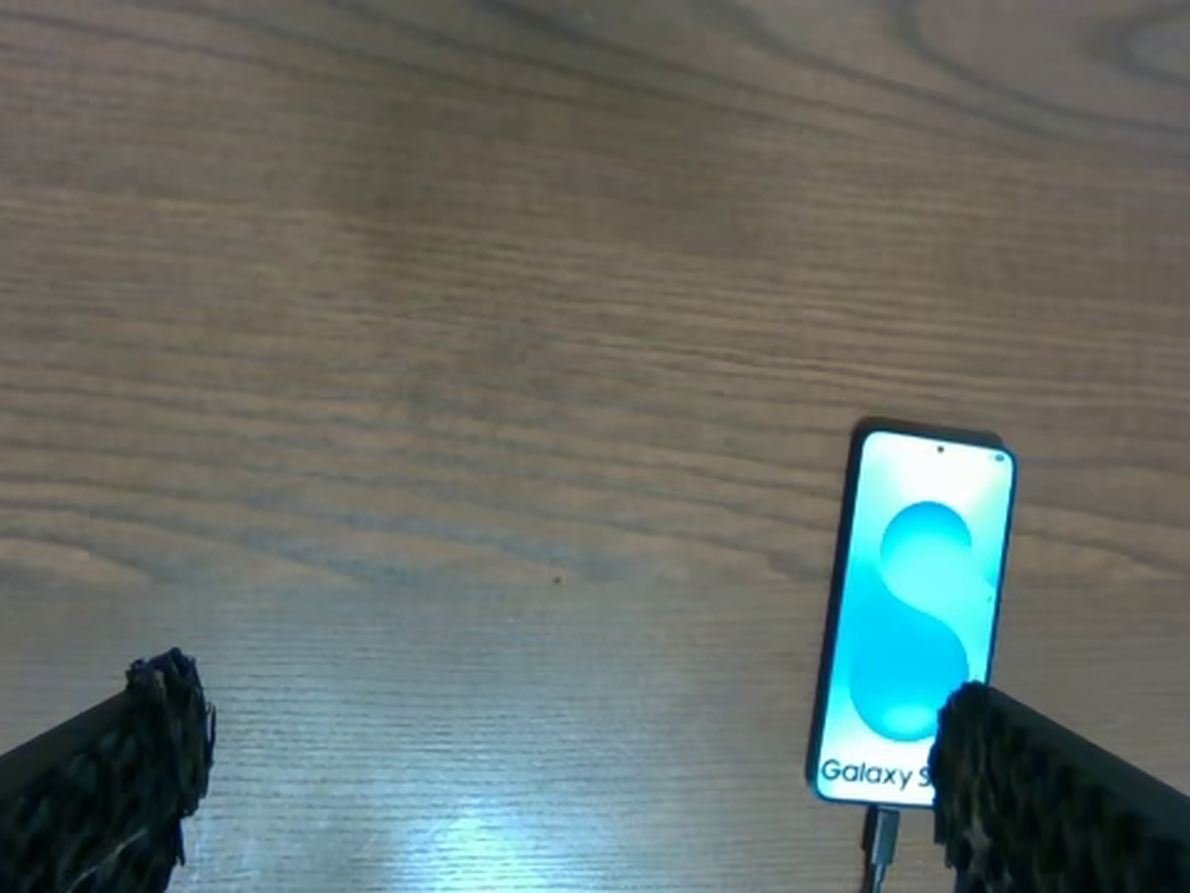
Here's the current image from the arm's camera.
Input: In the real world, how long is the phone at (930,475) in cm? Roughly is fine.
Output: 16
